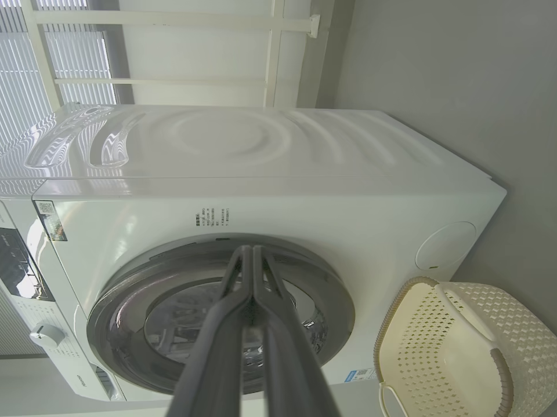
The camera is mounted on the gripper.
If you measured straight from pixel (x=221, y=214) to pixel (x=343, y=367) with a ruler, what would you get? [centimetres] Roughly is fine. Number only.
52
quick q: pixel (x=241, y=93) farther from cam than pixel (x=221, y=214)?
Yes
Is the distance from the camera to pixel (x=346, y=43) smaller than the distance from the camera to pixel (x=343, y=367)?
No
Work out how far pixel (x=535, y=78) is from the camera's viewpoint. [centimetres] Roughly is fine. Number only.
47
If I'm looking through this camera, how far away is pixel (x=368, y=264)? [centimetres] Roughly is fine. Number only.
51
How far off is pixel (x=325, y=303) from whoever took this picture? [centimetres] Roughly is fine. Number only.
49
